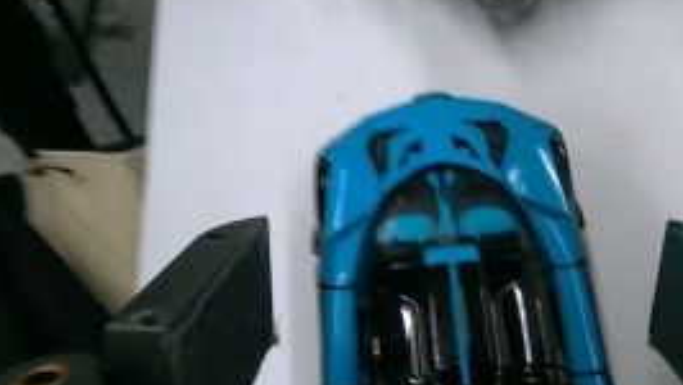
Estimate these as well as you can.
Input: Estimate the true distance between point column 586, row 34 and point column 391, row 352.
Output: roughly 14 centimetres
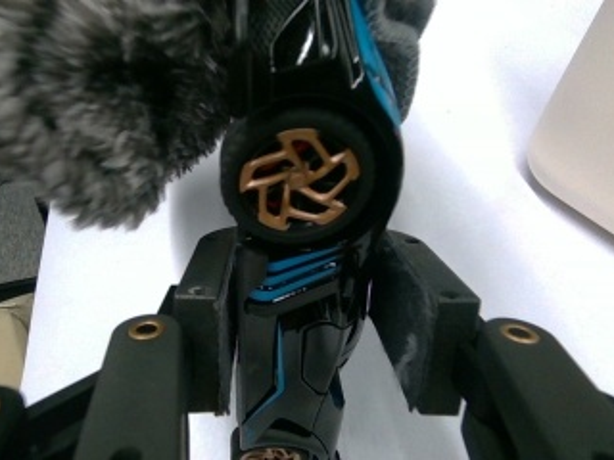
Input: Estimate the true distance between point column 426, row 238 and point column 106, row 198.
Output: roughly 17 centimetres
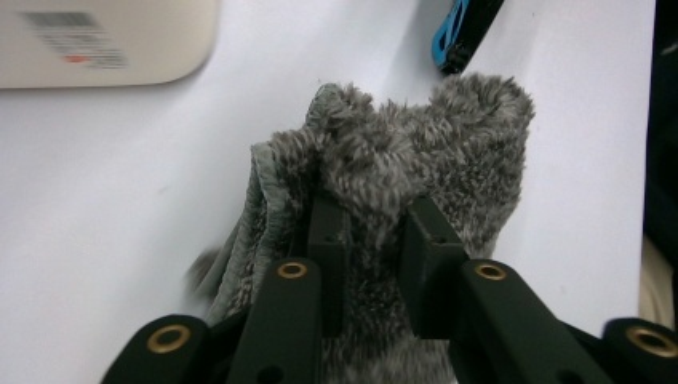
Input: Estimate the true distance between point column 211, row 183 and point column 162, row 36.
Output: roughly 7 centimetres
